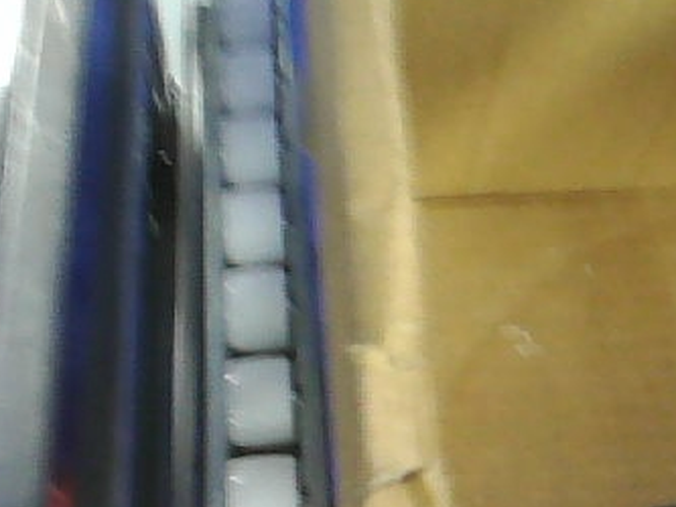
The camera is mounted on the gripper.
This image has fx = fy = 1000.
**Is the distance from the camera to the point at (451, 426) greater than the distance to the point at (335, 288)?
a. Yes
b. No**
a

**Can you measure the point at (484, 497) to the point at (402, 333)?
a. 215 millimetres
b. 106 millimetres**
a

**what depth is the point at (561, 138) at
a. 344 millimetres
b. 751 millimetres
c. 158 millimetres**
a

